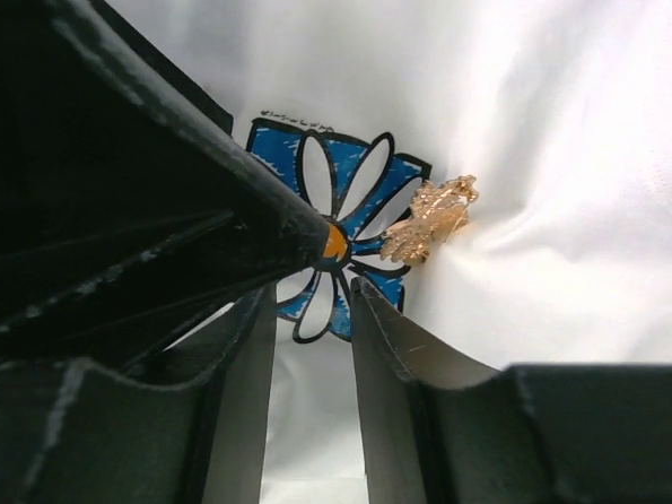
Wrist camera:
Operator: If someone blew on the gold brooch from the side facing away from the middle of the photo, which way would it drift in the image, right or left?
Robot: left
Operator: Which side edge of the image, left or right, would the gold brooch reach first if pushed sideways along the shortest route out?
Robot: right
